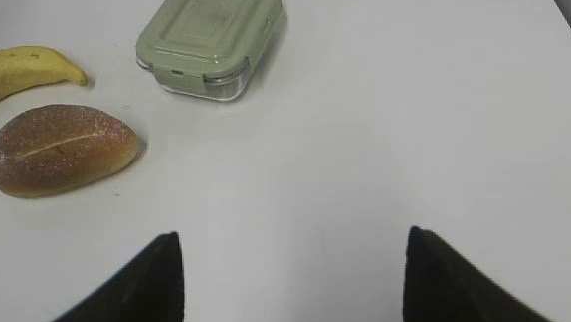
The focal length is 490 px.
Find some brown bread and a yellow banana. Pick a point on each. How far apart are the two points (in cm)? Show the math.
Brown bread: pixel (62, 150), depth ≈ 37.0 cm
Yellow banana: pixel (23, 71), depth ≈ 45.1 cm
Gap in the image plane ≈ 10.5 cm
Depth gap = 45.1 - 37.0 = 8.1 cm
Total distance = √(gap in the image plane² + depth gap²) = √(10.5² + 8.1²) = 13.3 cm
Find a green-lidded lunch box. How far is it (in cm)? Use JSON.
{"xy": [211, 29], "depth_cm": 42.5}
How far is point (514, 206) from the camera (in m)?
0.38
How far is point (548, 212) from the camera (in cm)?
37.7
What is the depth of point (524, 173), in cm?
39.8
